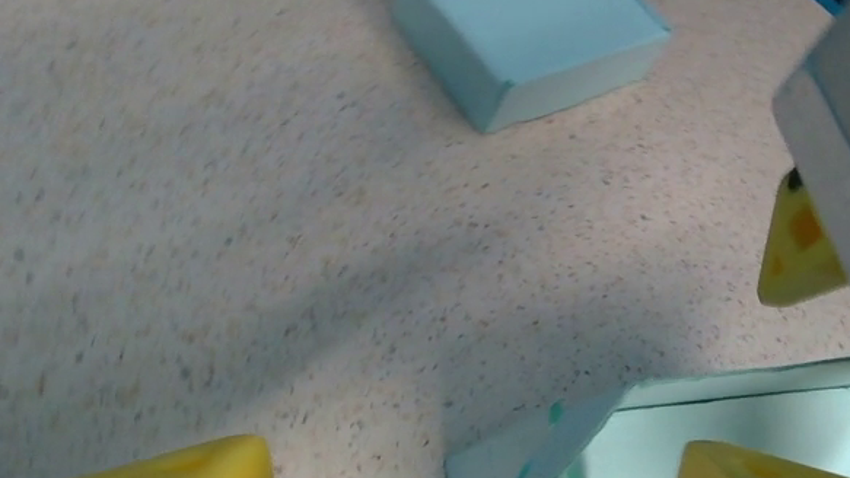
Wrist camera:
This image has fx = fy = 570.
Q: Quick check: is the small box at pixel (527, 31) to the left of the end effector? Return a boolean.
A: False
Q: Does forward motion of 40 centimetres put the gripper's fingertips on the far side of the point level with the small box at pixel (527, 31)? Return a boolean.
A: True
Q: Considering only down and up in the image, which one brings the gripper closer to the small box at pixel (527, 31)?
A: up
